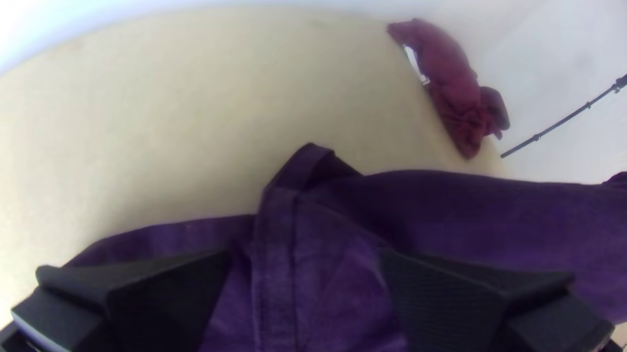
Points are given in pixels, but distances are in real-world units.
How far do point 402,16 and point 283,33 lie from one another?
54.1cm

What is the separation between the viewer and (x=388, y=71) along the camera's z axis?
0.339 metres

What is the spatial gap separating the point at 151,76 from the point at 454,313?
24.8 cm

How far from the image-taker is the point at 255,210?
17.7 cm

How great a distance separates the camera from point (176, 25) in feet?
0.699

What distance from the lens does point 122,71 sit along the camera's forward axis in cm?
16.8

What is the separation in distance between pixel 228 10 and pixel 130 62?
141 millimetres

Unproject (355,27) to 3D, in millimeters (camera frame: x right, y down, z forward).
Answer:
(68, -235, 360)

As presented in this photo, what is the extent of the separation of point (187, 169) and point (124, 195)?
1.94 inches

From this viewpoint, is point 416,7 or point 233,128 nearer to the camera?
point 233,128

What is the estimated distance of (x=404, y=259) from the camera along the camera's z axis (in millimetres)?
84

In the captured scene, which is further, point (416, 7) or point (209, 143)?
point (416, 7)

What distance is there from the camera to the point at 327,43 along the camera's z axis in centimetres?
30.2

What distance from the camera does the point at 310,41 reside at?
28.9cm

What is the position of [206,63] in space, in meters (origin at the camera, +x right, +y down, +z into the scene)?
(-0.097, -0.104, 0.209)

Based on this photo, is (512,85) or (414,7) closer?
(414,7)

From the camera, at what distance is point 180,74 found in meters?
0.192
